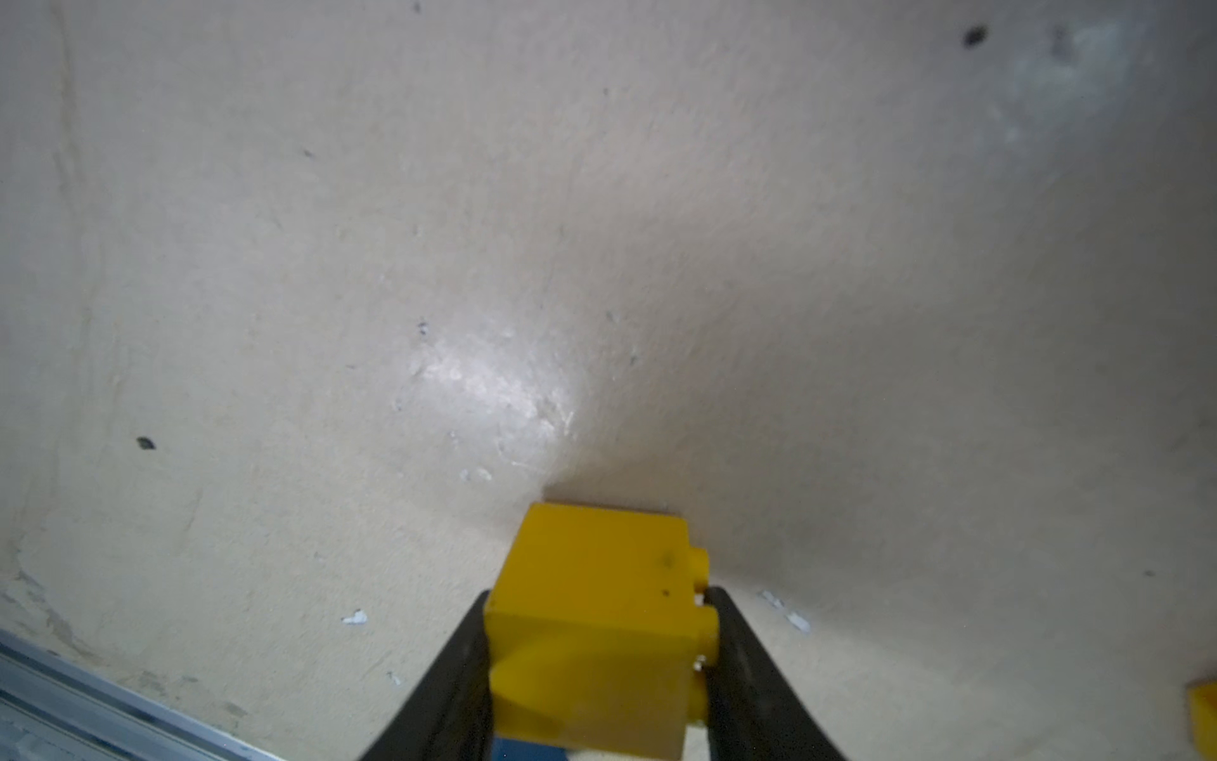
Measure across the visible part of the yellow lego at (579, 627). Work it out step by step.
Real size: about 4.3 cm
Endpoints: (484, 616), (718, 643)
Apparent size = sqrt((718 - 484)^2 + (643 - 616)^2) = 236 px
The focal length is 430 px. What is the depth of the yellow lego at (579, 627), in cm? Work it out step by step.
Distance = focal length * real size / apparent size = 430 * 4.3 / 236 = 7.8 cm
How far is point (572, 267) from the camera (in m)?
0.10
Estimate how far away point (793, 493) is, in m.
0.10
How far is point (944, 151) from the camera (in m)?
0.08
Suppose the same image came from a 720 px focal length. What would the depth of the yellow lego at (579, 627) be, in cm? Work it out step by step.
Distance = focal length * real size / apparent size = 720 * 4.3 / 236 = 13.1 cm
